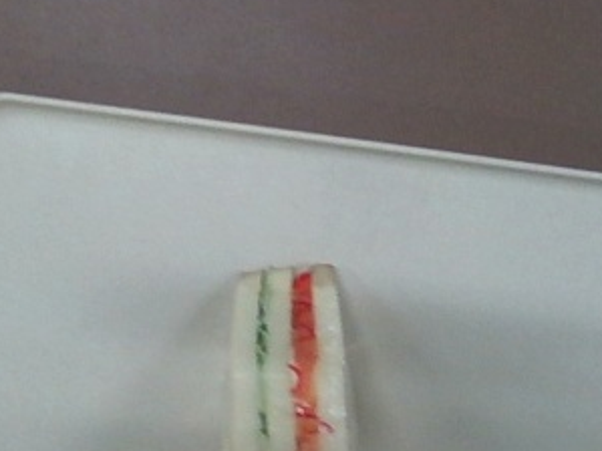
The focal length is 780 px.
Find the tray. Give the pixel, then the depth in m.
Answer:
[65, 331], 0.384 m

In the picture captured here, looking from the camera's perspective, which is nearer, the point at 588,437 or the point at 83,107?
the point at 83,107

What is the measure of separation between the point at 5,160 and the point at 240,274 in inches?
4.98

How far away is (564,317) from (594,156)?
0.08m

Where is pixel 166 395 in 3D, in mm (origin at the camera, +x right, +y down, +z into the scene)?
(-69, 87, 389)

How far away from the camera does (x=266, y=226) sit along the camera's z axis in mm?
382

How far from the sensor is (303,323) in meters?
0.35

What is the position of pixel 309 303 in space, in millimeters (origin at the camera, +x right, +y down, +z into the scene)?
(3, 37, 363)

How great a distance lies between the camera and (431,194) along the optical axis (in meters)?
0.38

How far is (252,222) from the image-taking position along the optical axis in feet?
1.25

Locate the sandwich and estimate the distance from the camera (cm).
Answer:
(286, 433), 32.1 cm

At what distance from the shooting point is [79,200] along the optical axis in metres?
0.38

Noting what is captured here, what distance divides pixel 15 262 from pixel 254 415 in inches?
5.75

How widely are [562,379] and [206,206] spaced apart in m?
0.20

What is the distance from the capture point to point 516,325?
39.0 cm

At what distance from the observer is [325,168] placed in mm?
380

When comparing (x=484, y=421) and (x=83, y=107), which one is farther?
(x=484, y=421)

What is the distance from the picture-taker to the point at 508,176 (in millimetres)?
383
